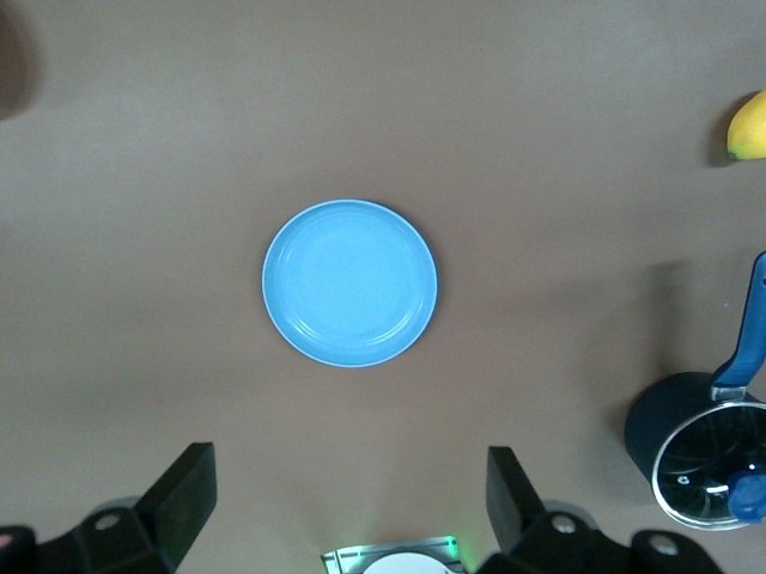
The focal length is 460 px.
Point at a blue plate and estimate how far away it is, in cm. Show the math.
Position in the image: (350, 272)
Opposite edges: (262, 283), (436, 283)
Apparent size = 436 - 262 = 174 px
Physical size ≈ 19.9 cm
Distance from the camera = focal length * physical size / apparent size = 460 * 19.9 / 174 = 52.6 cm
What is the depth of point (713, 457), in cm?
52.0
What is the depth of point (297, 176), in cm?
51.4
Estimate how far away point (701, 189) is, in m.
0.509
